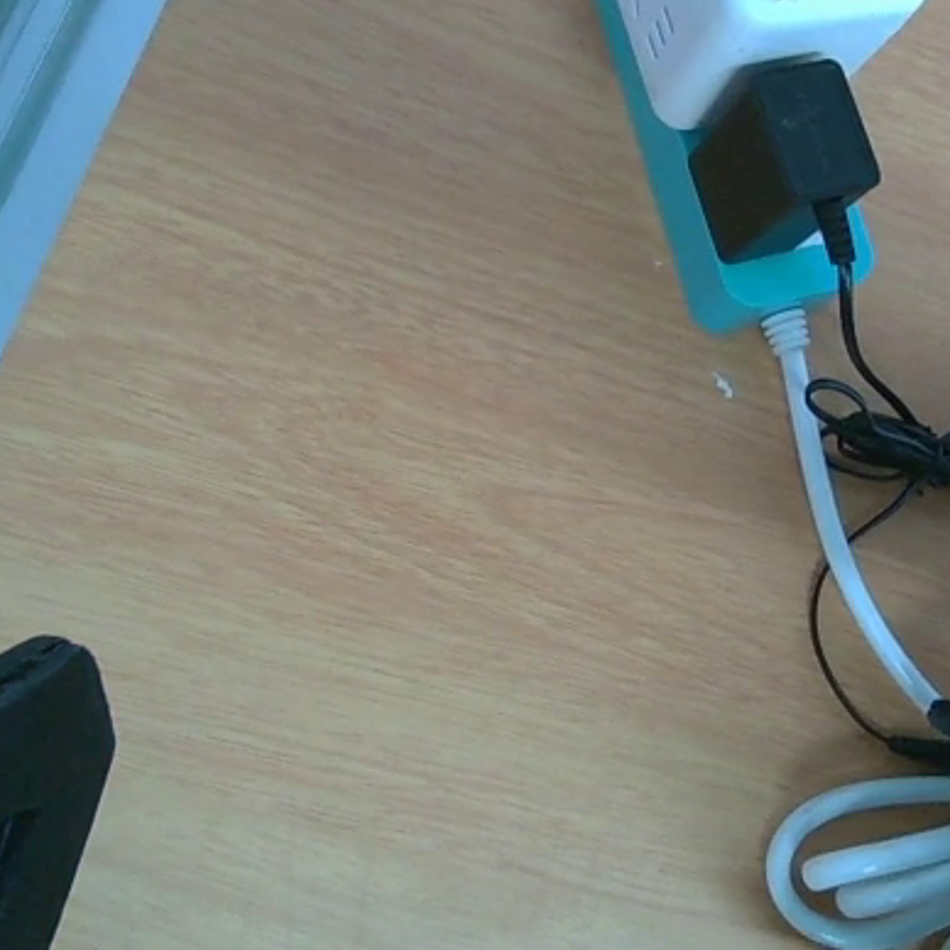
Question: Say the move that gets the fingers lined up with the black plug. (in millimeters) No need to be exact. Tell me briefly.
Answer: 55 millimetres right and 14 millimetres up, roughly.

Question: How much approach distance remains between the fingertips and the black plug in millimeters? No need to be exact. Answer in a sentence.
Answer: That'd be 155 millimetres.

